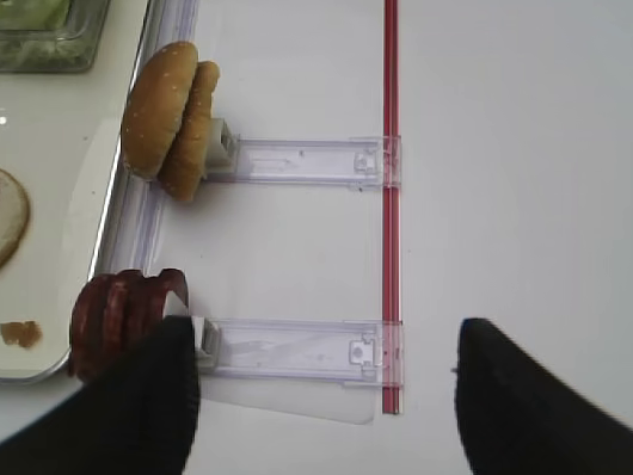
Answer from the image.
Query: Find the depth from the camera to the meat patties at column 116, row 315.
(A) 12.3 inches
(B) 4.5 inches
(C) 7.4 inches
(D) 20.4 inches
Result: (A) 12.3 inches
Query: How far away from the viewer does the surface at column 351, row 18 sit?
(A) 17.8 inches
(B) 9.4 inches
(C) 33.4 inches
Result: (A) 17.8 inches
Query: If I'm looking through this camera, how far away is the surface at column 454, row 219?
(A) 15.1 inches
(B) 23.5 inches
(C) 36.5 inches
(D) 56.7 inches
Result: (A) 15.1 inches
